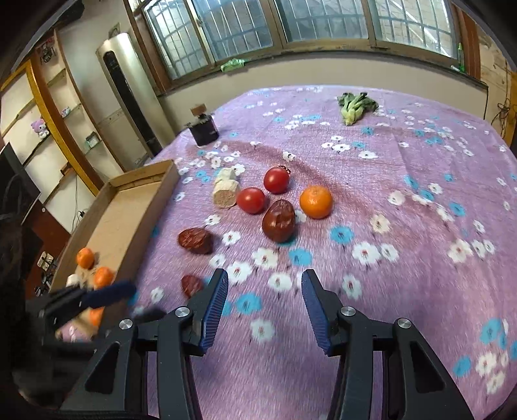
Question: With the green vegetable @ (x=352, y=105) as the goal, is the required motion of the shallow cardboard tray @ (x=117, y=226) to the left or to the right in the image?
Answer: right

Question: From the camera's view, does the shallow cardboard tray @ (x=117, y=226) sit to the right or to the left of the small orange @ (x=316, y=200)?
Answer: left

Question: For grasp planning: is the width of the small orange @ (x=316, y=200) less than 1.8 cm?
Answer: no

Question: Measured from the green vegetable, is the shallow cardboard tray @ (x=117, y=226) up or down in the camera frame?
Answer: down

